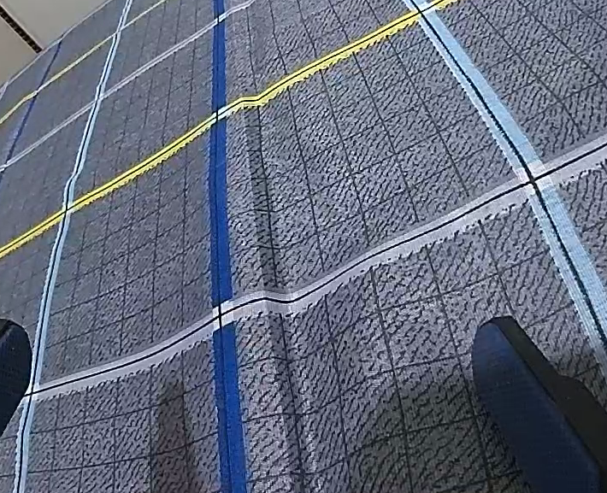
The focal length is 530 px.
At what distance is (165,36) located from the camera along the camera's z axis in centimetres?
34.1

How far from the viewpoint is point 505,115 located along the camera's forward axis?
154mm

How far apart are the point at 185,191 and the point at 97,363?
80mm

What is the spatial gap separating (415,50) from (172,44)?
0.637ft

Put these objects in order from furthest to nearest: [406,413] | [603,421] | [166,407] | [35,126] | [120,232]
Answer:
1. [35,126]
2. [120,232]
3. [166,407]
4. [406,413]
5. [603,421]

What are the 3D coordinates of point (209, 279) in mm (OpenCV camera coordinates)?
(-32, 12, 178)

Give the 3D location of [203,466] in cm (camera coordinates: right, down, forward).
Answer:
(-2.6, 6.3, 13.8)

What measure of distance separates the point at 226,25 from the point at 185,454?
249 mm

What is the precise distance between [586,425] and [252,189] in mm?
148

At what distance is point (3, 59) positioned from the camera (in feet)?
2.932

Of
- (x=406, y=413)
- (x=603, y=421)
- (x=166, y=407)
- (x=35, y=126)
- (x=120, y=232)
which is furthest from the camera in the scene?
(x=35, y=126)

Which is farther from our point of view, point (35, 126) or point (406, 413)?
point (35, 126)

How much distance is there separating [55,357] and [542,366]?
186mm

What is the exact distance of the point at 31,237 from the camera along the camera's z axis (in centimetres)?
27.2

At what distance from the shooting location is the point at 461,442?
0.358ft

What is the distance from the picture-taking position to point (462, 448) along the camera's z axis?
0.355 ft

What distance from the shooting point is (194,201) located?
21.0 cm

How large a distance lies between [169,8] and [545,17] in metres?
0.304

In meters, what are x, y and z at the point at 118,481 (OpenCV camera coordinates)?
(-0.057, 0.078, 0.151)

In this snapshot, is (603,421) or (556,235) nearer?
(603,421)

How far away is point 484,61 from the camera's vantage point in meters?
0.171

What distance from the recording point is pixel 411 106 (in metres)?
0.179

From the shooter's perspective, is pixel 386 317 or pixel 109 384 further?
pixel 109 384
